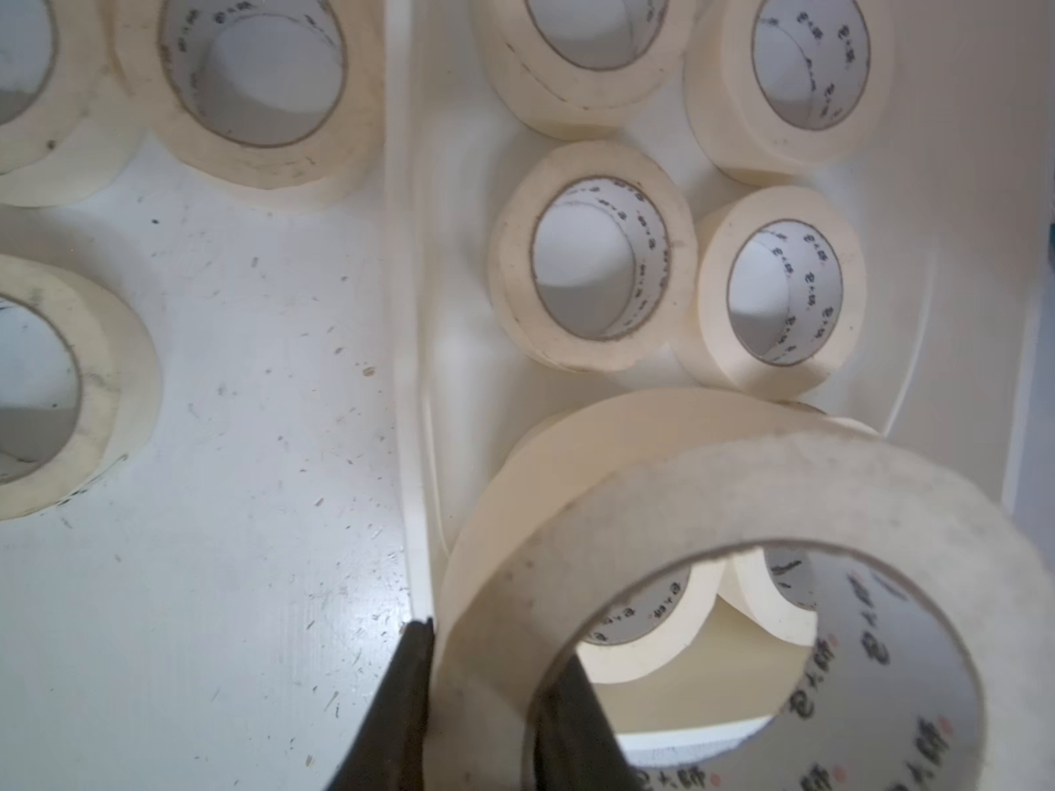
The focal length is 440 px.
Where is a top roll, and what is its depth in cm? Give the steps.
Position in the image: (574, 84)
Endpoints: (486, 70), (673, 70)
Size in pixels = 673 − 486 = 187 px
Real size ≈ 10.0 cm
Distance from the camera = focal length × real size ÷ size in pixels = 440 × 10.0 ÷ 187 = 23.5 cm
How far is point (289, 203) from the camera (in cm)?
22.6
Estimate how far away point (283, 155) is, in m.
0.21
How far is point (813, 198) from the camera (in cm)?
25.7
